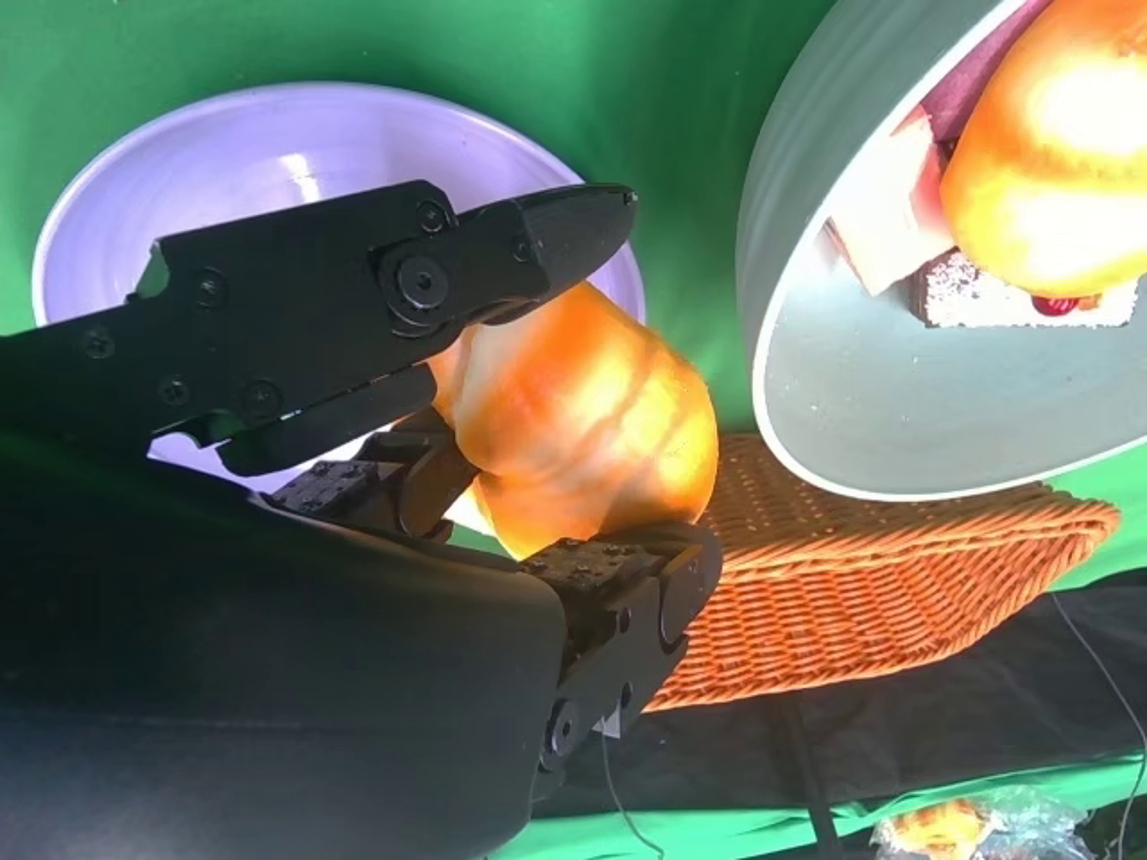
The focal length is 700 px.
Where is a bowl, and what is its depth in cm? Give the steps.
Position in the image: (257, 151)
Edge pixels: (40, 235), (485, 116)
Span in pixels = √((485 - 40)² + (235 - 116)²) = 461 px
Actual span ≈ 12.2 cm
Distance = focal length × actual span / span in pixels = 700 × 12.2 / 461 = 18.5 cm
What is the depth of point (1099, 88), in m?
0.157
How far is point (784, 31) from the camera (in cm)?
19.8
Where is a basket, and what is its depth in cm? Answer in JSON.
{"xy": [843, 590], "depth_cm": 44.9}
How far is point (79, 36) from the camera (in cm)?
17.2
